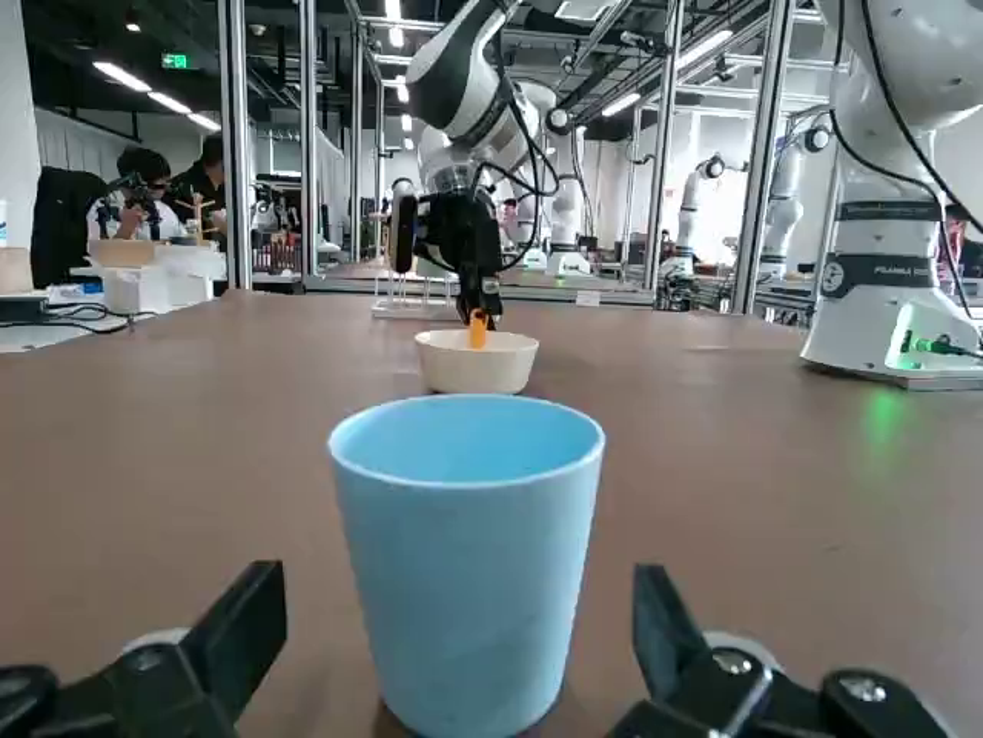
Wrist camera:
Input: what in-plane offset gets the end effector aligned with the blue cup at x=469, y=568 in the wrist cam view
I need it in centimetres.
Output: right by 0.2 cm / up by 0.5 cm
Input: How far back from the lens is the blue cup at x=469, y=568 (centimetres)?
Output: 14.6 cm
